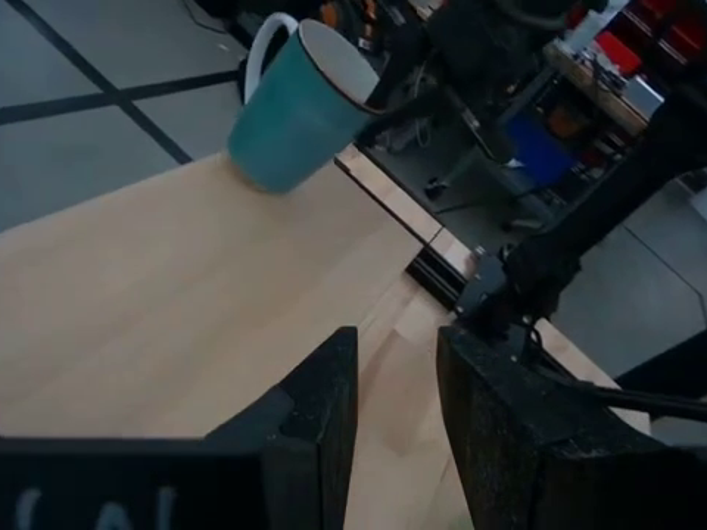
The side offset from the fingertips to the pale teal-white mug seen at x=304, y=115 works out to 2 in to the left.
The depth at the pale teal-white mug seen at x=304, y=115 is 14 in.
